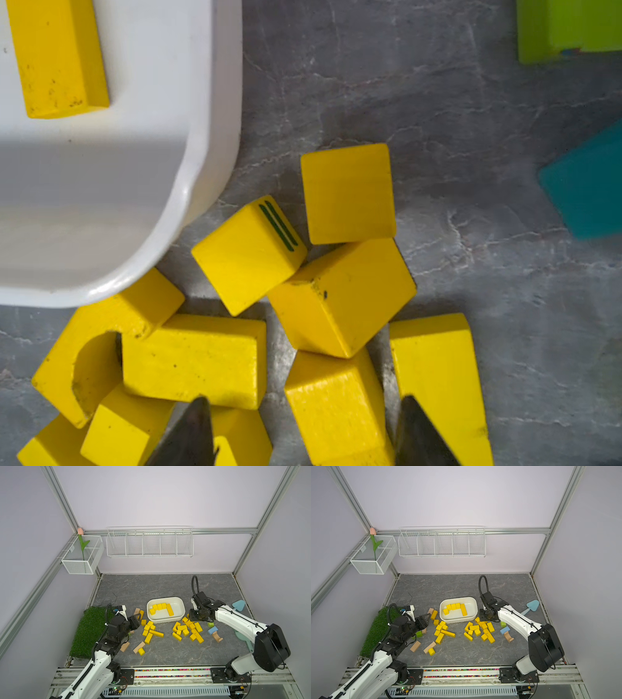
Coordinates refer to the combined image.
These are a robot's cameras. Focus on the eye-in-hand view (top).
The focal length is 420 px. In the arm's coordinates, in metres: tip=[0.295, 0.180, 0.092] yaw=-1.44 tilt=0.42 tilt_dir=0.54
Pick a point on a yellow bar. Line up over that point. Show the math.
Yellow bar: at (344, 405)
Going straight down, the gripper lands at: (327, 330)
Error right in the image ≈ 0.006 m
Error up in the image ≈ -0.026 m
Image right, in the arm's axes = (cos(yaw), sin(yaw)) = (cos(-1.44), sin(-1.44)) = (0.130, -0.991)
Image up, in the arm's axes = (-sin(yaw), cos(yaw)) = (0.991, 0.130)
Move = error right × image right + error up × image up = 0.006 × (0.130, -0.991) + (-0.026) × (0.991, 0.130) = (-0.025, -0.009) m
Target = tip + move = (0.295, 0.180) + (-0.025, -0.009) = (0.270, 0.171) m
Length of the move = √((-0.025)² + (-0.009)²) = 0.027 m
Lined up before moving (within 0.02 m)? 0.027 ≥ 0.02, so no
